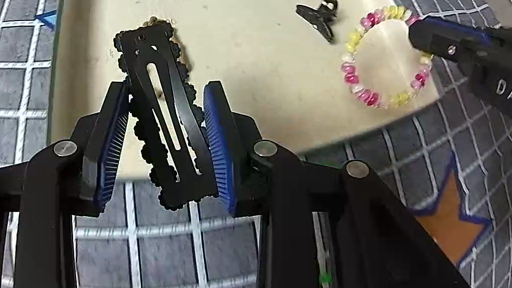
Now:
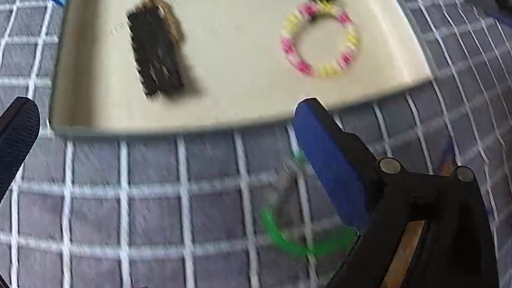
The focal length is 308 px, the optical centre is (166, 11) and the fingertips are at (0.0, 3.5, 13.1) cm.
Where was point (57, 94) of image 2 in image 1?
[53, 127]
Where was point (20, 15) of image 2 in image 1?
[4, 35]
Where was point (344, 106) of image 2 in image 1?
[354, 134]
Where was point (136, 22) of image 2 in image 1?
[135, 44]
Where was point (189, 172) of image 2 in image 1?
[199, 210]
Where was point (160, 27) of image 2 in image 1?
[163, 50]
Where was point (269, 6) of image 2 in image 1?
[272, 22]
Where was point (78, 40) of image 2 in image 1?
[71, 64]
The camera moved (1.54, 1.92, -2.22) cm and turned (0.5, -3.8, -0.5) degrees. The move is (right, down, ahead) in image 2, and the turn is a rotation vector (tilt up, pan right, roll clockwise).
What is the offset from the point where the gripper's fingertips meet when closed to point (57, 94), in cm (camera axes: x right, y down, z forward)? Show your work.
Match in image 1: (53, 127)
Lens distortion: too large to triangulate
Depth ~ 19.3 cm
Right of the camera ~ -7.3 cm
Down from the camera ~ 5.6 cm
Offset = (right, down, depth) - fingertips = (-7.3, 5.6, 19.3) - (0.0, 3.5, 13.1) = (-7.3, 2.1, 6.2) cm
Between the fingers? no
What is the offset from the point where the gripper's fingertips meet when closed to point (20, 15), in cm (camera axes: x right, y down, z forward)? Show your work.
Match in image 1: (4, 35)
Lens distortion: too large to triangulate
Depth ~ 28.0 cm
Right of the camera ~ -14.5 cm
Down from the camera ~ 0.4 cm
Offset = (right, down, depth) - fingertips = (-14.5, 0.4, 28.0) - (0.0, 3.5, 13.1) = (-14.5, -3.1, 14.9) cm
Between the fingers? no
